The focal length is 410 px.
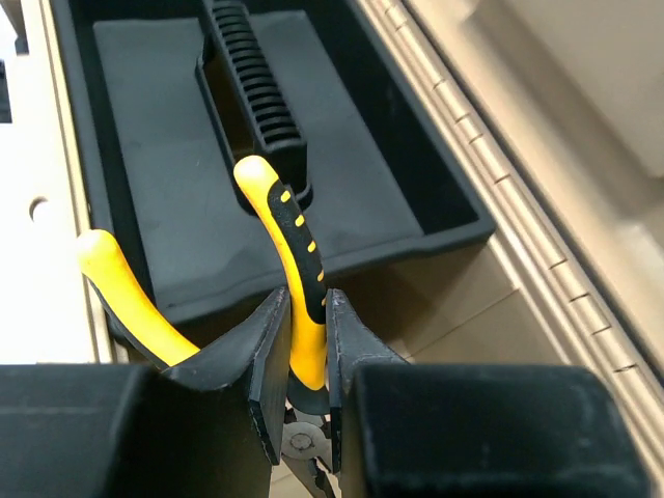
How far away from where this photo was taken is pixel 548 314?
0.701ft

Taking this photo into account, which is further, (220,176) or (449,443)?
(220,176)

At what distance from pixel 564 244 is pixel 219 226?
195 millimetres

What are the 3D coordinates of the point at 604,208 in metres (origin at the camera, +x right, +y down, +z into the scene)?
(0.156, -0.025, 0.224)

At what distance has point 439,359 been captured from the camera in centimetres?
31.5

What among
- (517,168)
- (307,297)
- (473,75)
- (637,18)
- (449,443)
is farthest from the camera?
(473,75)

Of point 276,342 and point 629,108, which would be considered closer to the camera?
point 276,342

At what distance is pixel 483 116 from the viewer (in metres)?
0.251

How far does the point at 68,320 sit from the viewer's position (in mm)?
161

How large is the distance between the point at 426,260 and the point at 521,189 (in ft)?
0.267

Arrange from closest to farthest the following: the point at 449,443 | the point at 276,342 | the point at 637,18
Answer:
the point at 449,443 < the point at 276,342 < the point at 637,18

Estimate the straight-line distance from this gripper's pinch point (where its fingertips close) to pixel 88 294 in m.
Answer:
0.094

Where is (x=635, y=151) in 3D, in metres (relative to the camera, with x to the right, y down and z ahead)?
(0.151, -0.049, 0.196)

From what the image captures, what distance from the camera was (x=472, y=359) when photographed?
278 millimetres

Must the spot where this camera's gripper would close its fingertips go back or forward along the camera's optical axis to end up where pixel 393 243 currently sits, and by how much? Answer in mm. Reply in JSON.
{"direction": "forward", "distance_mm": 58}

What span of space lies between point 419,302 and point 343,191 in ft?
0.352

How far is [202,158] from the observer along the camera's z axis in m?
0.264

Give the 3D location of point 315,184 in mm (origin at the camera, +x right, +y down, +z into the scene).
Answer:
(-6, -46, 274)

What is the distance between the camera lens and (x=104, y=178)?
195mm

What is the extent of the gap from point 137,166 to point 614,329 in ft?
0.924

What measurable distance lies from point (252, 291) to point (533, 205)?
163 mm

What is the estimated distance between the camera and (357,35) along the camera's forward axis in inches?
11.71

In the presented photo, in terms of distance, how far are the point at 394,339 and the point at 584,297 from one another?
0.573ft

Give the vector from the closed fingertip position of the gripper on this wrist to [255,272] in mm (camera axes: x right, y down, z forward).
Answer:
(-34, -6, 86)

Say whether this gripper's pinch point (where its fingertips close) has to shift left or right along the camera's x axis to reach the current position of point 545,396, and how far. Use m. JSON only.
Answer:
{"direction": "right", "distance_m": 0.023}

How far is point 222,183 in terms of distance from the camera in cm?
25.9
